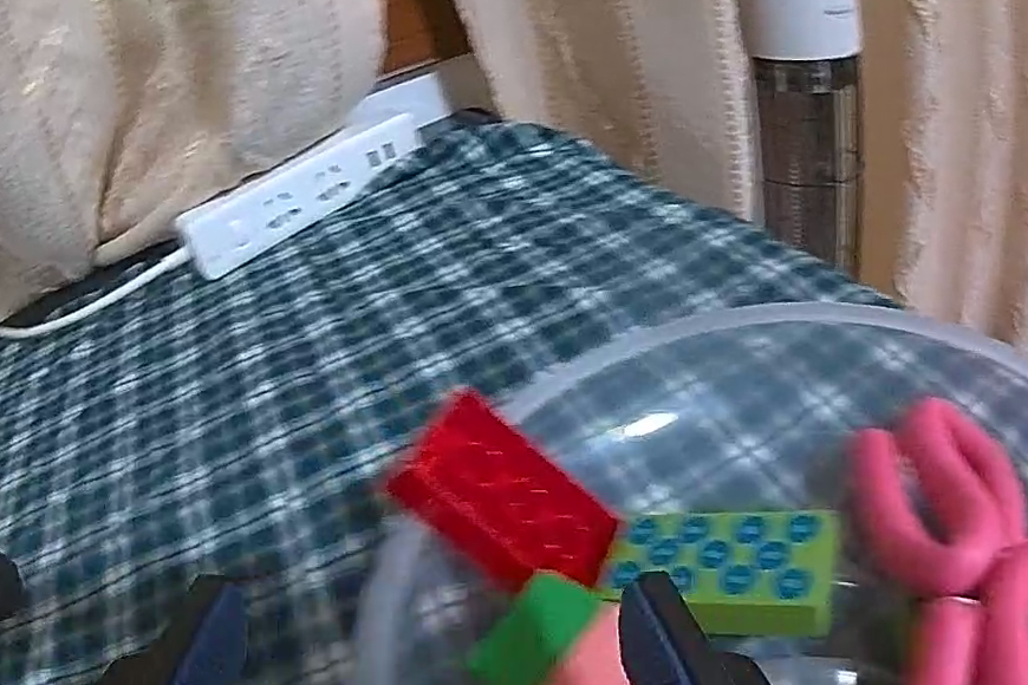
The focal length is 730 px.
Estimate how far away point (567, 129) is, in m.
0.598
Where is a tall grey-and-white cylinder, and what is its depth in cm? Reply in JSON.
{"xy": [800, 85], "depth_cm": 50.8}
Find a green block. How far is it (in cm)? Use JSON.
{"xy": [534, 640], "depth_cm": 16.1}
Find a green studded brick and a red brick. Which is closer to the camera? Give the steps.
Green studded brick: pixel (729, 569), depth ≈ 16.8 cm
Red brick: pixel (505, 498), depth ≈ 19.1 cm
Compare the depths: 16.8 < 19.1
Answer: green studded brick
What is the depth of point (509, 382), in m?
0.291
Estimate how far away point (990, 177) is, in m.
0.808
